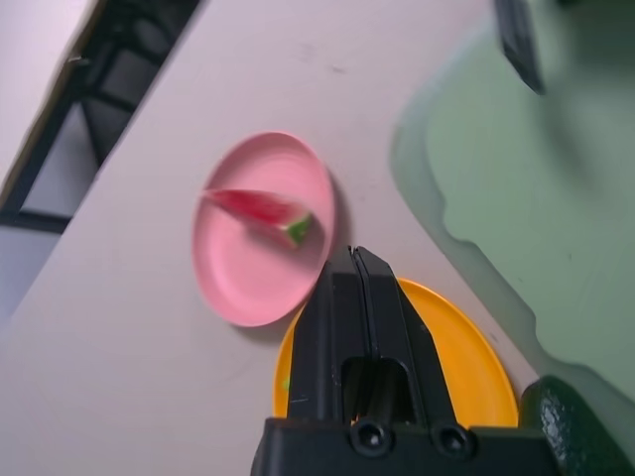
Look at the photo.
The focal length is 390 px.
Depth of the spot at pixel (x=154, y=407) from the viewer? Answer in a sentence.
Answer:
It's about 51.1 cm away.
distance from camera to the spot at pixel (x=272, y=263)? Tell me briefly.
Answer:
Maybe 40.5 cm.
What is the distance between the camera and the spot at pixel (x=93, y=137)? Answer in a sentence.
Answer:
Its depth is about 153.0 cm.
Compute the depth of the spot at pixel (x=281, y=109) in camera coordinates. Tell me briefly.
Answer:
Roughly 44.7 cm.
Checking: how far is the spot at pixel (x=437, y=89) from my camera right now? Tell me briefly.
Answer:
About 31.9 cm.
Find the depth of the spot at pixel (x=217, y=168). Answer in a sentence.
Answer:
I'd estimate 47.0 cm.
